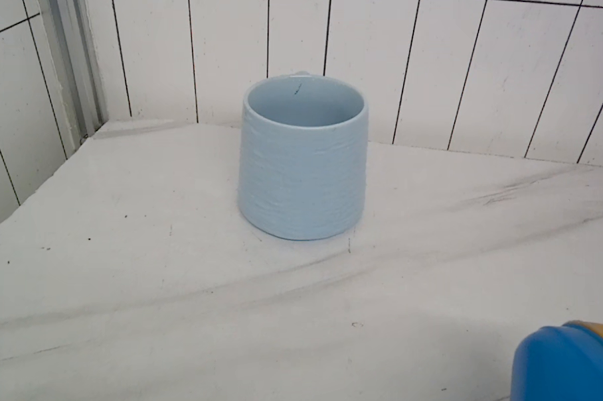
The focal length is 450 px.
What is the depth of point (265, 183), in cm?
32.4
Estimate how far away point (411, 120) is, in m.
0.461
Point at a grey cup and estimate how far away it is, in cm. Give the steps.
Location: (314, 195)
Edges: (240, 153), (365, 160)
Span in pixels = √((365 - 240)² + (160 - 153)²) = 125 px
Physical span ≈ 9.2 cm
Depth = focal length · physical span / span in pixels = 450 · 9.2 / 125 = 33.1 cm
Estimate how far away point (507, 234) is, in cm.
33.4
